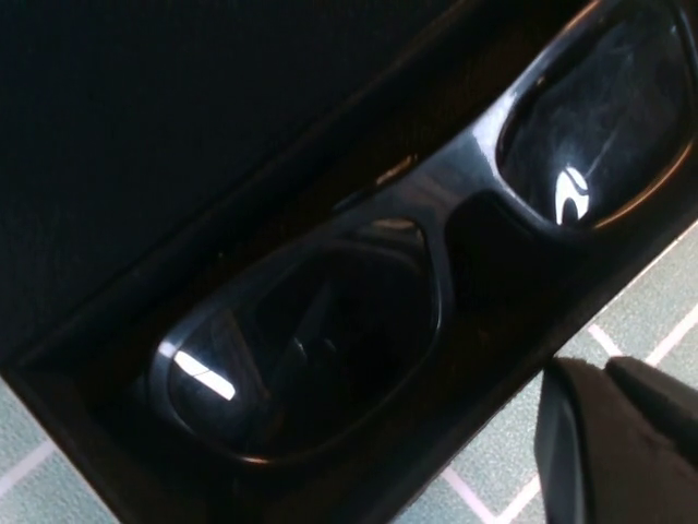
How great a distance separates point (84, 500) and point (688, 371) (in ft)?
0.452

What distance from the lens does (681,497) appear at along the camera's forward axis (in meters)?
0.072

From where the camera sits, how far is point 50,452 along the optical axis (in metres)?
0.145

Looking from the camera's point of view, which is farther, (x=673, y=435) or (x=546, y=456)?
(x=546, y=456)

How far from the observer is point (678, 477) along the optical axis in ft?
0.249

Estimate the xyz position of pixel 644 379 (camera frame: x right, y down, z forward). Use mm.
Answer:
(45, 16, 101)

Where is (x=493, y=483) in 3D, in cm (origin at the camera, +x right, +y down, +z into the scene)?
(3.4, 4.8, 14.9)

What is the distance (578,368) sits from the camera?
10.7 centimetres

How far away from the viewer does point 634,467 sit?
0.256 ft

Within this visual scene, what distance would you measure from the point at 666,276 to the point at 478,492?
2.65 inches

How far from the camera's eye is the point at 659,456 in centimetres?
8.1

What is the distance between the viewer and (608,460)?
0.262 feet

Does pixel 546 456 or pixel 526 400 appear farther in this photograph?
pixel 526 400

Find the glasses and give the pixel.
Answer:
[437,219]

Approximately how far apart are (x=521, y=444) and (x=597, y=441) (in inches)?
2.74

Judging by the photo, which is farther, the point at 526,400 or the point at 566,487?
the point at 526,400

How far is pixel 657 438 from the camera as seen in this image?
85 mm

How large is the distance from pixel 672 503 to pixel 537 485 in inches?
3.30
